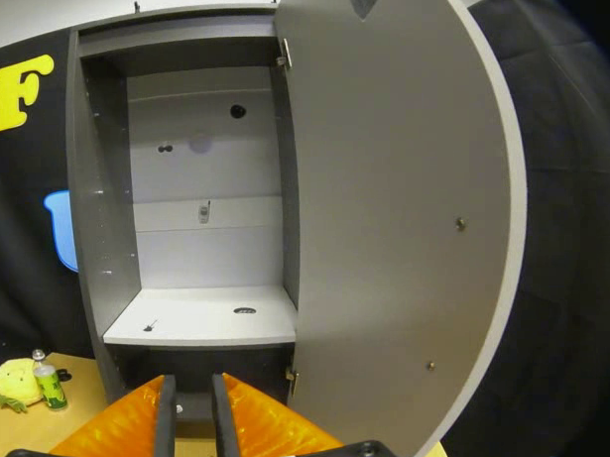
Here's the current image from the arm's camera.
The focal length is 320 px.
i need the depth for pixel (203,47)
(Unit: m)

0.48m

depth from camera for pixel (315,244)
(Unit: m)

0.44m

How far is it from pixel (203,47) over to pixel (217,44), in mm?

30mm

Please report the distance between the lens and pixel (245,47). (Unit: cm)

51cm

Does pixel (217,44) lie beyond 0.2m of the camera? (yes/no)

Yes

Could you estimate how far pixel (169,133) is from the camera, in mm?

672mm

